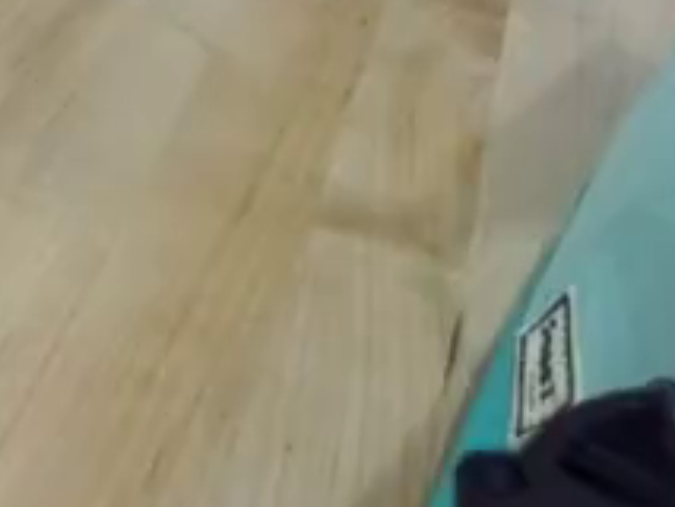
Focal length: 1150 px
Input: Work out how far the surface at <581, 495> is from the camera's viewpoint.
(a) 13.5 cm
(b) 25.8 cm
Output: a
Input: The surface at <432, 308> — depth?
(a) 31.2 cm
(b) 114.8 cm
(c) 59.8 cm
Output: a
Input: Give the depth of the surface at <667, 277> relative to the camera.
(a) 195.3 cm
(b) 94.3 cm
(c) 45.5 cm
(d) 22.0 cm
Output: d
